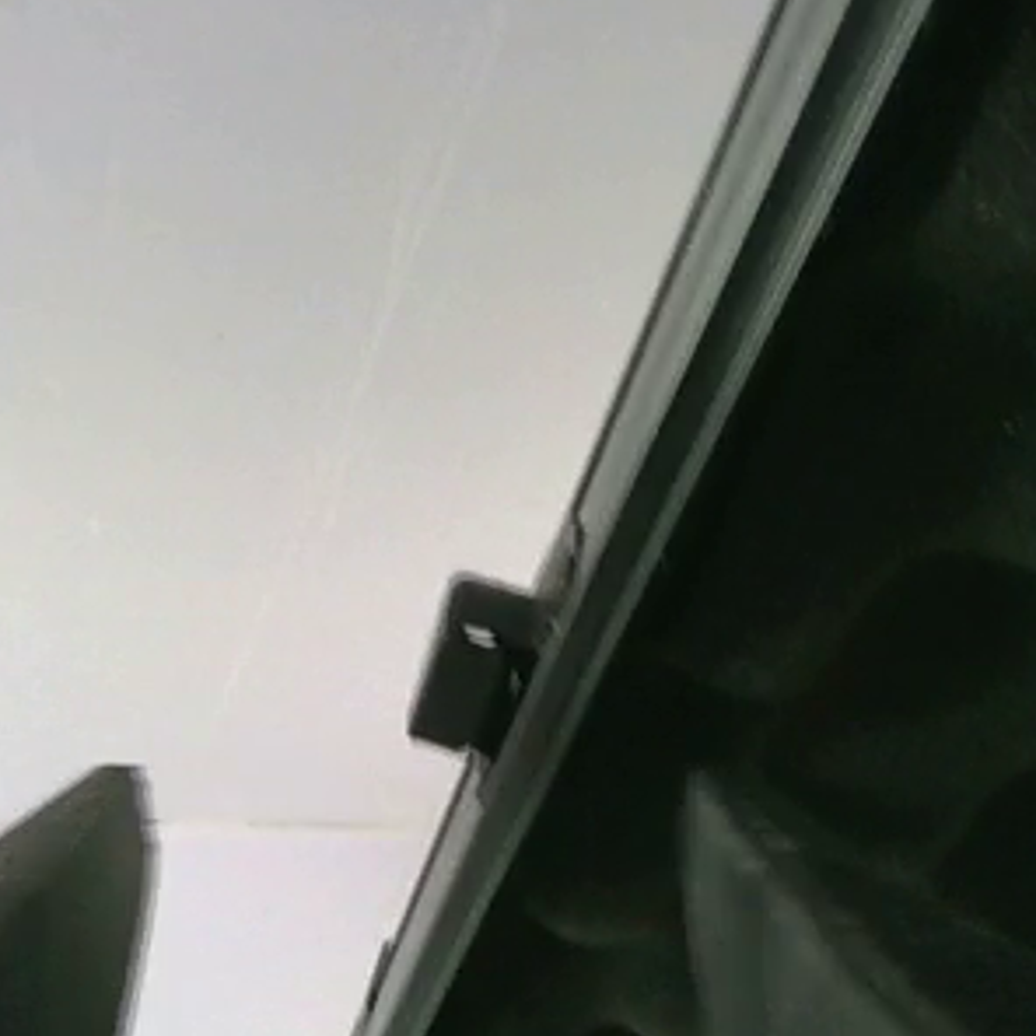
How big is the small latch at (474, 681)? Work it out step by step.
True span: about 2.0 cm
Edge pixels: (454, 748), (505, 585)
Apparent span = sqrt((505 - 454)^2 + (748 - 585)^2) = 171 px
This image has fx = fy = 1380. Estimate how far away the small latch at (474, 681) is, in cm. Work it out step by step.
Depth = focal length * true span / apparent span = 1380 * 2.0 / 171 = 16.1 cm
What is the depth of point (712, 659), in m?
0.142
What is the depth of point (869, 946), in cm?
9.2
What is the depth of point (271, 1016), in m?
0.801
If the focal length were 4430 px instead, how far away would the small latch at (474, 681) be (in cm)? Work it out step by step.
Depth = focal length * true span / apparent span = 4430 * 2.0 / 171 = 51.8 cm
